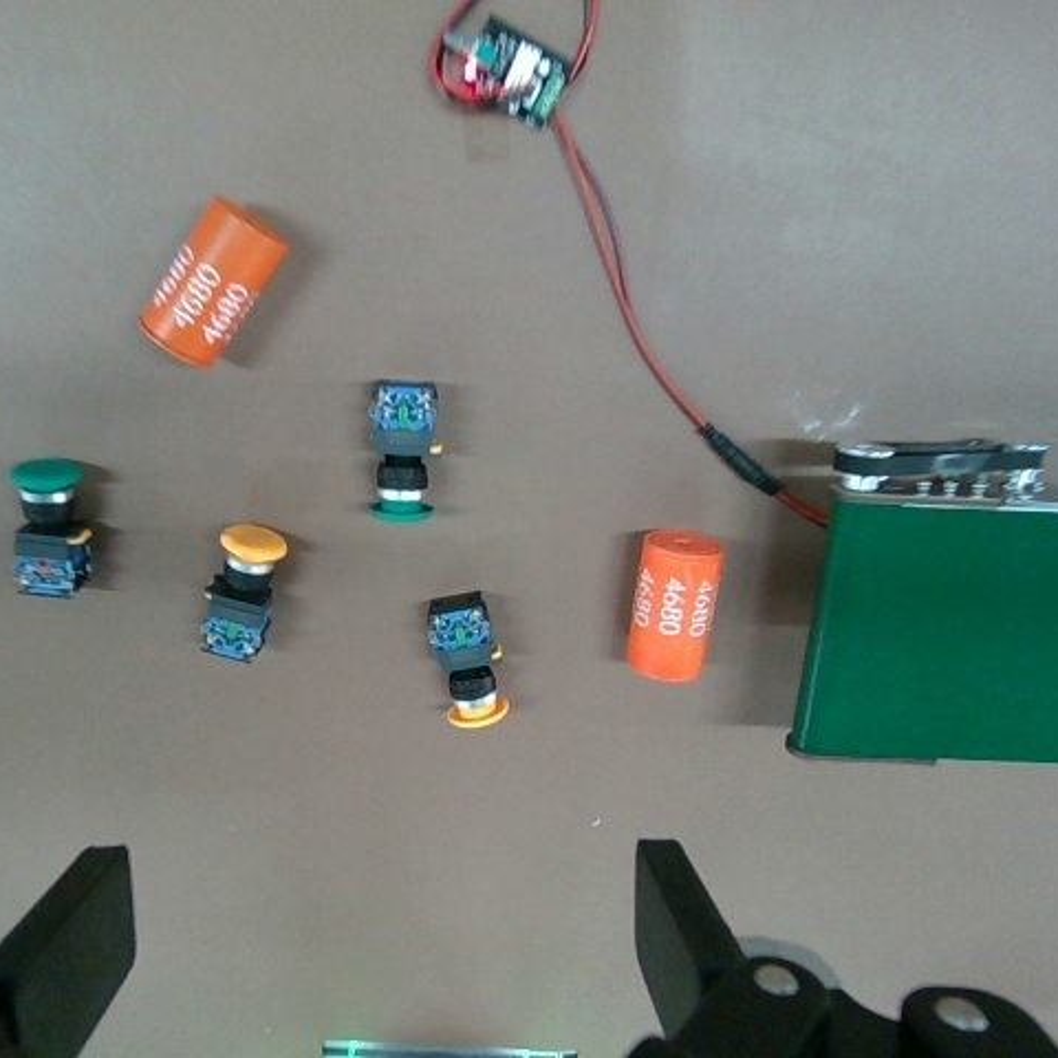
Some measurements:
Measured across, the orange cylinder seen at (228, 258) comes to 43mm.
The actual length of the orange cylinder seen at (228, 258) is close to 82mm.
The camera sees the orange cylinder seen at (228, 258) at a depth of 434mm.
